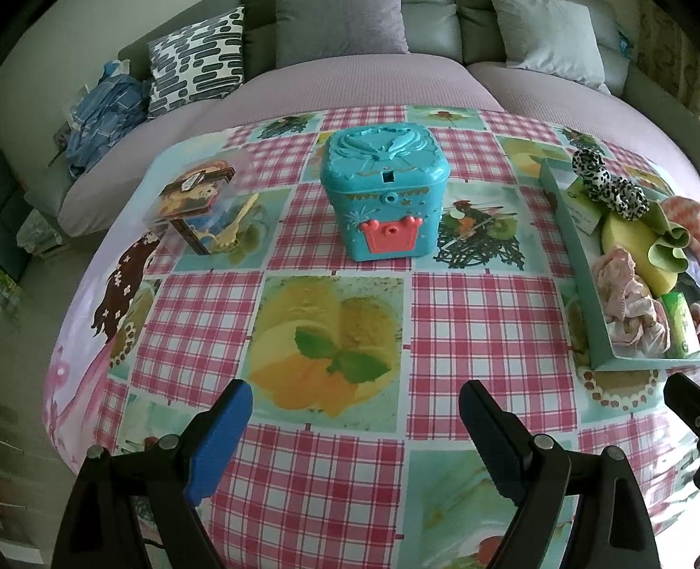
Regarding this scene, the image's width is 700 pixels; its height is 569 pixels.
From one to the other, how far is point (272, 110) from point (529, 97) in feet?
1.800

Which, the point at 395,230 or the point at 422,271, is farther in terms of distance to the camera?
the point at 422,271

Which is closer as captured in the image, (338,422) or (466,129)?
(338,422)

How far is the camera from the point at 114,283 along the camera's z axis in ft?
0.872

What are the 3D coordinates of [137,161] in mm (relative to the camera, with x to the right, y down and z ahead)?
(-594, -359, 586)

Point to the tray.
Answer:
(574, 265)

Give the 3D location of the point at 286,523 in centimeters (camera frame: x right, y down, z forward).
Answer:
(-3.9, 14.2, 12.5)

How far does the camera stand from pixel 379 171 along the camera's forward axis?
15.7 cm

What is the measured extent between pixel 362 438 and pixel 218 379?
115 mm

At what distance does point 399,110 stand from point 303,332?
0.369 metres

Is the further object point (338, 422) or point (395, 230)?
point (395, 230)

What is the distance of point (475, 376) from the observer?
16.6 cm

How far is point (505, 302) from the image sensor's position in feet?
0.625

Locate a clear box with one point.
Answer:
[201,209]

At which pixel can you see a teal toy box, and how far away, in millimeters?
(385, 195), 163 millimeters

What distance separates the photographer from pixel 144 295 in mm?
253

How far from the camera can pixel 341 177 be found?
160 millimetres

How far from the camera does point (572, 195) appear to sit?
0.686 ft

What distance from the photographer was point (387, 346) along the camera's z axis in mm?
188

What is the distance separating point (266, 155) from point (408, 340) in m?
0.312
